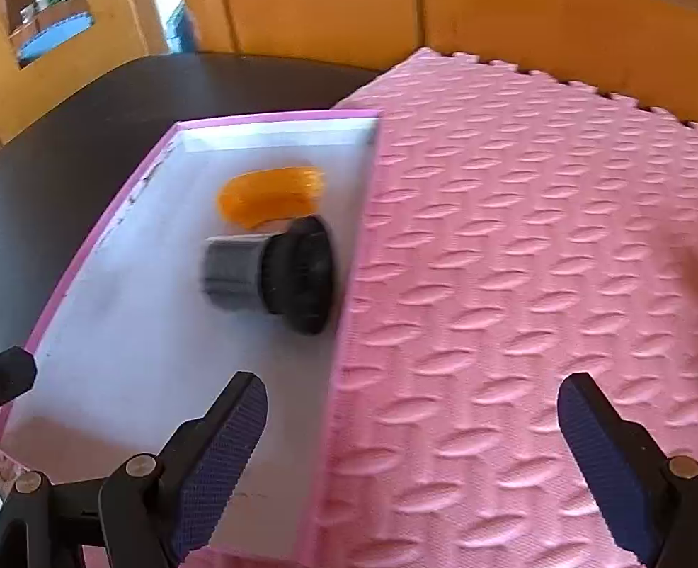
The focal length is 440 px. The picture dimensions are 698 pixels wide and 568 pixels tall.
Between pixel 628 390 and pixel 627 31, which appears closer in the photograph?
pixel 628 390

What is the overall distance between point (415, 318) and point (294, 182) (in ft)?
0.39

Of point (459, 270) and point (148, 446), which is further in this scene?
point (459, 270)

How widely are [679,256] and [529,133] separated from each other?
0.16 meters

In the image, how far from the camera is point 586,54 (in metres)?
0.35

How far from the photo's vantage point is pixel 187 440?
0.286 ft

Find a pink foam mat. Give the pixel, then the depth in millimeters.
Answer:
(527, 292), 229 millimeters

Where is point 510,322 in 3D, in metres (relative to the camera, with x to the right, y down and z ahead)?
(0.085, 0.021, 0.219)

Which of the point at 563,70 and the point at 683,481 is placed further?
the point at 563,70

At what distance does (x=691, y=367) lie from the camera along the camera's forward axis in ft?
0.59

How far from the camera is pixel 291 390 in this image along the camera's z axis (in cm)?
21.0

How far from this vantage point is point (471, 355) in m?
0.21

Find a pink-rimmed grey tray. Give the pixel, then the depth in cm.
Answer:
(138, 328), 24.6 cm

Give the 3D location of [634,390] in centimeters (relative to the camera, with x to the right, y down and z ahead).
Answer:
(14.1, 5.7, 18.0)

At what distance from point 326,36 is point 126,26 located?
1593mm

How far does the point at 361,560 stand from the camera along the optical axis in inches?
6.16

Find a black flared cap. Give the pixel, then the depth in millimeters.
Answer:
[272, 275], 201 millimeters

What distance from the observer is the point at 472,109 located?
35.7cm

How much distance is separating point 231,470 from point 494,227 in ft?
0.73

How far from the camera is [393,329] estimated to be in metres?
0.23
